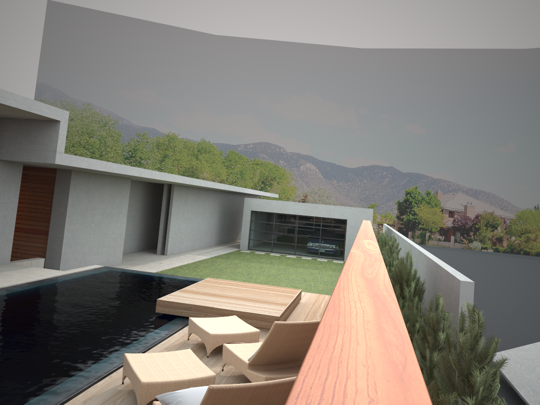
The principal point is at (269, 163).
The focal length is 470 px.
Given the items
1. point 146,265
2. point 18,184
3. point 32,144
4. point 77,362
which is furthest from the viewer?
point 146,265

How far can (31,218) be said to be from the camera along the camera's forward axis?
520 inches

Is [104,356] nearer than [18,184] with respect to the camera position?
Yes

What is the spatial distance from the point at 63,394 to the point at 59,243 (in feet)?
30.1

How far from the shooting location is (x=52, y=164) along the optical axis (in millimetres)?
10234

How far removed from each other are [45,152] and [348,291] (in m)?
10.1

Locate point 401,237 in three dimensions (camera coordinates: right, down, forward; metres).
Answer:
(5.00, 2.81, 17.77)

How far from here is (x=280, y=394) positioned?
10.0ft

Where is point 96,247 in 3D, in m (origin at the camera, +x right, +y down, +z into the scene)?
(-5.31, 2.58, 14.27)

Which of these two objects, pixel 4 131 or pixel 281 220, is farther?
pixel 281 220

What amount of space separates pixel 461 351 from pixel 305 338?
1695mm

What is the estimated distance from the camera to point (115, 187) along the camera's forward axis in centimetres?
1508

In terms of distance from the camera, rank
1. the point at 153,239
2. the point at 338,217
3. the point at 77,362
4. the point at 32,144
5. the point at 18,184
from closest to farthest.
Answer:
1. the point at 77,362
2. the point at 32,144
3. the point at 18,184
4. the point at 153,239
5. the point at 338,217

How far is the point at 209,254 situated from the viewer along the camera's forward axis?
21.3 m

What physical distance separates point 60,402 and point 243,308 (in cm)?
353

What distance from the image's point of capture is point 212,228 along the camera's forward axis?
25.0 metres

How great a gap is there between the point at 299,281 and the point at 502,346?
248 inches

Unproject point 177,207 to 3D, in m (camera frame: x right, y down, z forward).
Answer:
(-3.99, 1.91, 20.19)

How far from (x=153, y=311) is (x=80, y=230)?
680 centimetres

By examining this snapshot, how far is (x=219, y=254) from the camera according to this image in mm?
21449

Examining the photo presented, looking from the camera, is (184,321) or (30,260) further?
(30,260)

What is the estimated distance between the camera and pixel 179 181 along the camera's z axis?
16.4 m

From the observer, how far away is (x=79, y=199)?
522 inches
